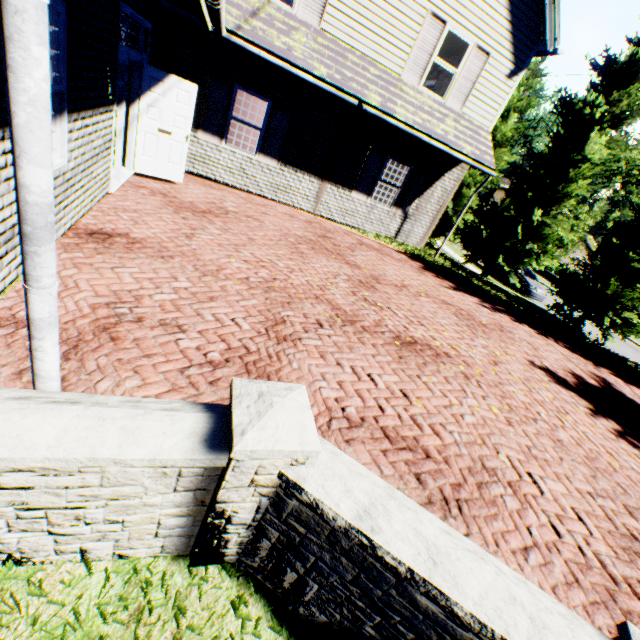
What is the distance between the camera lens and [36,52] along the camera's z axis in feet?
3.26

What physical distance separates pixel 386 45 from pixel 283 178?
14.8 ft

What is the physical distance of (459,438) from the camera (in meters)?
3.70

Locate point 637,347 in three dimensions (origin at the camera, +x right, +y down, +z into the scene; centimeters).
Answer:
(2144, 186, 2161)

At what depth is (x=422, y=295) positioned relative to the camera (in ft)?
25.4

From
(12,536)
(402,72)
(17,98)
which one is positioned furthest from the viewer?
(402,72)

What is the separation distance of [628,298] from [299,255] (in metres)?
11.7

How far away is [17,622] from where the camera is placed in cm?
170

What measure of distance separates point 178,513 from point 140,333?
2190 mm

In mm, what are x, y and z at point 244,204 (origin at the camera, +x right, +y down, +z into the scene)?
(-2153, -3294, 9125)

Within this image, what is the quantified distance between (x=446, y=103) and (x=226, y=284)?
9654 mm

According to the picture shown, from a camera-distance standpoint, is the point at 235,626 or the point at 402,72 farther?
the point at 402,72

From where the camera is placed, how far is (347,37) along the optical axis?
8.55m

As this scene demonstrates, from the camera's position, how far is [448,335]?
20.3 feet

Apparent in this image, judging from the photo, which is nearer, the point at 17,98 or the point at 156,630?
the point at 17,98

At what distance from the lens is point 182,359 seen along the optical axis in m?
3.39

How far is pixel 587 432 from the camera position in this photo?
5094mm

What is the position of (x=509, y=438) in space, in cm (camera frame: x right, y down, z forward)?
(243, 152, 411)

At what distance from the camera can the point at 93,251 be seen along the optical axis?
14.8 feet

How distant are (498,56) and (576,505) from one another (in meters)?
11.9

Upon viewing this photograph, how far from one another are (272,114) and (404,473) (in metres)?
9.80

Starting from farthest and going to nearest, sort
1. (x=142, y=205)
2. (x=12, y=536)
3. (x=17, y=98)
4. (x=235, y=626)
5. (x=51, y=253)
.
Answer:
(x=142, y=205), (x=235, y=626), (x=12, y=536), (x=51, y=253), (x=17, y=98)

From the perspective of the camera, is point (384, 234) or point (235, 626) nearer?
point (235, 626)
